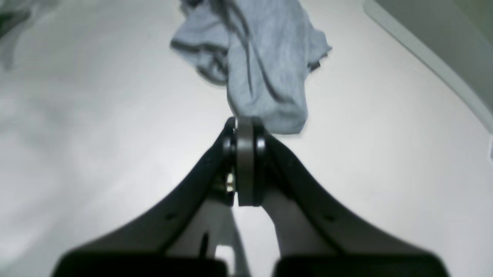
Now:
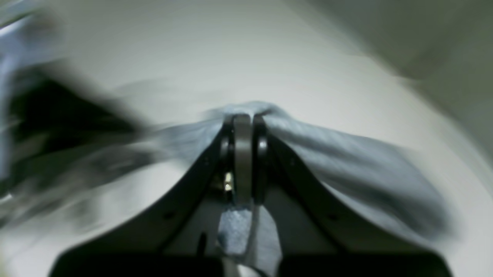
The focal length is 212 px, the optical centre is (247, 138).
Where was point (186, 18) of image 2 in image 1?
out of view
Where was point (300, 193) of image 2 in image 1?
on the gripper
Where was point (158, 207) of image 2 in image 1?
on the gripper
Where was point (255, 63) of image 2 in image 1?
out of view
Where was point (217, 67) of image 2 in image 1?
out of view
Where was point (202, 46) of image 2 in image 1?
out of view
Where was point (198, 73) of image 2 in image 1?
out of view
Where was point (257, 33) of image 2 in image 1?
out of view
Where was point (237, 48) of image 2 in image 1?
out of view
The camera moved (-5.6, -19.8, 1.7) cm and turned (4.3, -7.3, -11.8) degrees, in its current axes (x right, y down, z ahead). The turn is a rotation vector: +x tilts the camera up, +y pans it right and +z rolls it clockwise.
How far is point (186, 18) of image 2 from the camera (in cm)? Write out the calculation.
Same point in image 1: out of view, so can't triangulate
Estimated depth ≈ 40.0 cm
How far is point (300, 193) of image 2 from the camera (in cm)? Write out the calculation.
Same point in image 1: it moves with the camera, so can't triangulate
Estimated depth ≈ 6.5 cm
